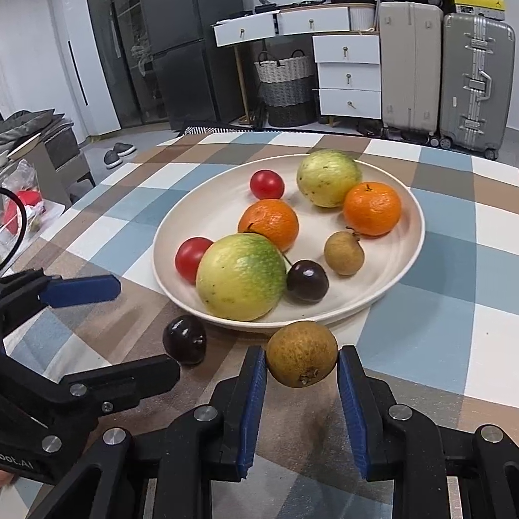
Which way, right or left in the camera view, would the small brown fruit near (343, 249) need to slide to close the horizontal gap with the dark round fruit near (184, 335)?
left
Would pulling the small brown fruit near (343, 249) to the left bring it closer to the centre of the photo?
yes
Would denying that the dark round fruit near (184, 335) is to the right of the brown round fruit near (301, 353) be a mistake?
no
Scanning this photo from top to bottom, which do you reach first, the dark round fruit near (184, 335) or the small brown fruit near (343, 249)?
the small brown fruit
Switching sharp focus from the small brown fruit near (343, 249) to the brown round fruit near (301, 353), should the focus distance move farther or nearer?
nearer
